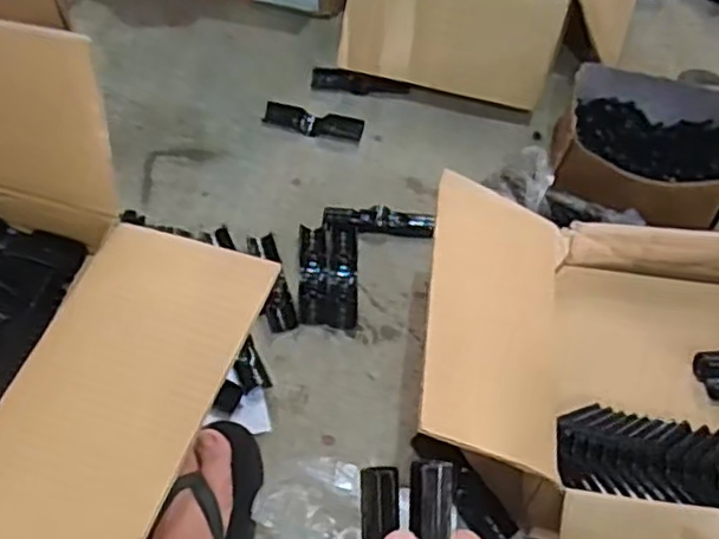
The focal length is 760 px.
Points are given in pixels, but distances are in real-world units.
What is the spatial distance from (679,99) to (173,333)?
0.746 m

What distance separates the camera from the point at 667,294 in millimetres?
809

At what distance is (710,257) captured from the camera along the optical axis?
783 millimetres

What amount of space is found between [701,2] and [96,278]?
103.1 cm

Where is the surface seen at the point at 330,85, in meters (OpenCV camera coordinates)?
(-0.041, -0.249, 1.077)

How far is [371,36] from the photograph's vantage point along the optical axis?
101.5 cm

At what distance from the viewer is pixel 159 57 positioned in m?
1.106

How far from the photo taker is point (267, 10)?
1.147 meters

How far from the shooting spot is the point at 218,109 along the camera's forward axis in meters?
1.047

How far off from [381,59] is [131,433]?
69.7 centimetres

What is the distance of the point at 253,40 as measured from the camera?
1.134m

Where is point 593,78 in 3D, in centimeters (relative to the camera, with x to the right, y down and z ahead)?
(29.1, -23.6, 99.4)

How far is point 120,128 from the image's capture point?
1004 mm

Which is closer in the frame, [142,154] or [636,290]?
[636,290]

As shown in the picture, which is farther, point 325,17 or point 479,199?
point 325,17

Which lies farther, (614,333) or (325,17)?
(325,17)

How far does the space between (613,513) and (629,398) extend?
0.122 m

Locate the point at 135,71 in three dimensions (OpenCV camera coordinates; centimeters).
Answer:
(-31.1, -27.1, 108.0)

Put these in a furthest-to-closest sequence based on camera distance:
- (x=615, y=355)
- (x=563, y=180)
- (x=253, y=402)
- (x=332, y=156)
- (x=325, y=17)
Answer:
(x=325, y=17) → (x=332, y=156) → (x=563, y=180) → (x=253, y=402) → (x=615, y=355)

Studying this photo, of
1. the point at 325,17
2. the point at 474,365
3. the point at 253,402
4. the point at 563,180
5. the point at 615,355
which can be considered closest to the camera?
the point at 474,365

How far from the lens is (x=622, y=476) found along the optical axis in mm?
640

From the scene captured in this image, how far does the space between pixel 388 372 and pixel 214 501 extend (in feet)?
0.791

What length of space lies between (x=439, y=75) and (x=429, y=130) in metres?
0.071
